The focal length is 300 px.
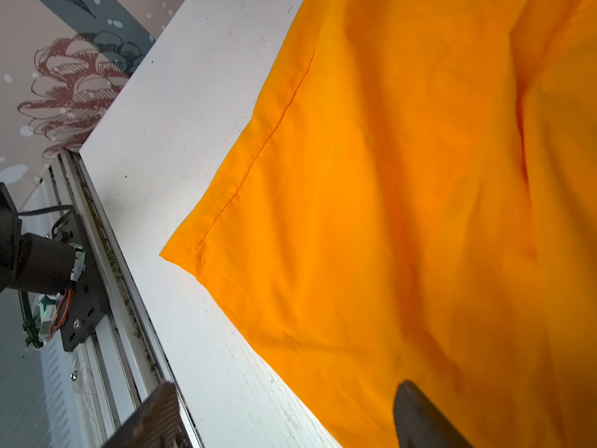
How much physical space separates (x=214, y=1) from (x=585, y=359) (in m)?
0.565

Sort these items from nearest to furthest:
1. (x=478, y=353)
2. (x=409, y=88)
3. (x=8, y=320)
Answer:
(x=478, y=353), (x=409, y=88), (x=8, y=320)

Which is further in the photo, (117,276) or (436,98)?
(117,276)

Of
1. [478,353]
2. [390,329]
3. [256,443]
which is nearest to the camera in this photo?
[478,353]

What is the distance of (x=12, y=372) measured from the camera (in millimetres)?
381

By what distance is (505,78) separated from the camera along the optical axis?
0.172 m

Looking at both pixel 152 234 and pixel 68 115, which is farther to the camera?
pixel 68 115

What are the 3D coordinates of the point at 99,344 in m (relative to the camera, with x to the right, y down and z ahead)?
(-0.224, 0.127, 0.326)

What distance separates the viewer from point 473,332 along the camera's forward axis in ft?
0.536

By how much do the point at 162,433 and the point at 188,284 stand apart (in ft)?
0.708

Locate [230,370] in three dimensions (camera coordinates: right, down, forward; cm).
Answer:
(-5.4, 10.8, 23.3)

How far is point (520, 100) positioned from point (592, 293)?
10.1 centimetres

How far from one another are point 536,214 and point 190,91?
1.327 ft

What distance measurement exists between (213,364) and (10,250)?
0.804ft

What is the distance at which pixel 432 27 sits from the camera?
23.7cm

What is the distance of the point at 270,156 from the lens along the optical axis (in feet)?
0.910

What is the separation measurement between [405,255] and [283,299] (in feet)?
0.307

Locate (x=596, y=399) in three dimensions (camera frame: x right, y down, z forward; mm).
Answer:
(122, 68, 128)

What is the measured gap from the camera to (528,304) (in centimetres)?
15.5

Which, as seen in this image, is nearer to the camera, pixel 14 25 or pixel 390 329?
pixel 390 329

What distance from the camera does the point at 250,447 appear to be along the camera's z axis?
205 mm

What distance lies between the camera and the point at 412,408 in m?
0.083

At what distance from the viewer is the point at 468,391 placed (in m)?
0.157
